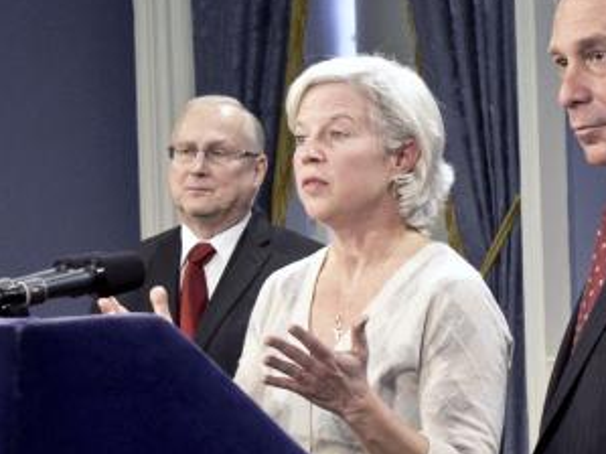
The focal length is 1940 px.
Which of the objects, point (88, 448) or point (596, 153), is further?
point (596, 153)

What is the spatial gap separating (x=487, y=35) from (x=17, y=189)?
1.88 m

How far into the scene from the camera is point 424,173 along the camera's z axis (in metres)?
2.76

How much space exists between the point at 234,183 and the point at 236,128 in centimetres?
12

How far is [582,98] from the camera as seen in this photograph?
211cm

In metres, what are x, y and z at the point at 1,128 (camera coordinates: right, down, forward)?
(-1.03, -0.33, 6.69)

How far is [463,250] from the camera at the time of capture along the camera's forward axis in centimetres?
577

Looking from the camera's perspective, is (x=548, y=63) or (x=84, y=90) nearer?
(x=548, y=63)

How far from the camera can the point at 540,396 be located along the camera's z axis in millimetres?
5491

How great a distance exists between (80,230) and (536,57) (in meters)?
2.06

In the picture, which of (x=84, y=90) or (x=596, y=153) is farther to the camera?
(x=84, y=90)

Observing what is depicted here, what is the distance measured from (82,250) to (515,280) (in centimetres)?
189

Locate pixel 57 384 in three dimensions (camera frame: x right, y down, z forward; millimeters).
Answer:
(-218, 140, 1739)

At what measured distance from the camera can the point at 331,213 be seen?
2.72m

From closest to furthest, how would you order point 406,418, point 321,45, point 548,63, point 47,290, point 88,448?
point 88,448 < point 47,290 < point 406,418 < point 548,63 < point 321,45

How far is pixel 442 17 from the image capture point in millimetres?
5872

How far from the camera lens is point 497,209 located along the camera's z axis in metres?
5.66

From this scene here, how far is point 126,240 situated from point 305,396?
4763 millimetres

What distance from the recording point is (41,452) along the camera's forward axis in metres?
1.72

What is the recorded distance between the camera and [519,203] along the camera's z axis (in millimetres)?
5620

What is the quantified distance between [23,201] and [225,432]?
5.00 m

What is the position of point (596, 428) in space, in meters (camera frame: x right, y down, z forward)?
(0.31, 0.21, 2.04)

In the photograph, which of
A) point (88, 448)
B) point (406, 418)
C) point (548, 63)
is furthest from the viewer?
point (548, 63)
